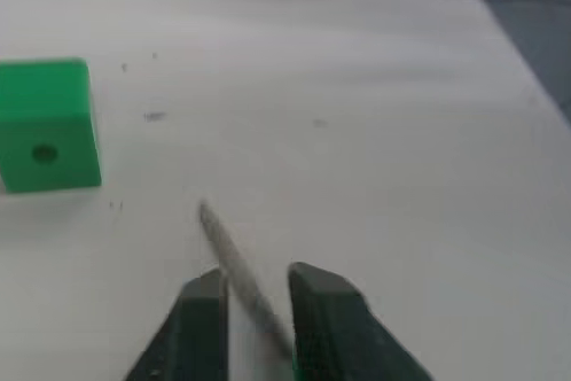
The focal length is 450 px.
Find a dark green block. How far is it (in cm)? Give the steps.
Location: (39, 124)
Edges: (31, 61), (44, 191)
Span in the image = √((44 - 31)² + (191 - 61)²) = 131 px
True span ≈ 3.9 cm
Distance from the camera = focal length × true span / span in the image = 450 × 3.9 / 131 = 13.4 cm
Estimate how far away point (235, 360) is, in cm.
11.0
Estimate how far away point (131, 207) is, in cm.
14.0
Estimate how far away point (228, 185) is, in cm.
14.8
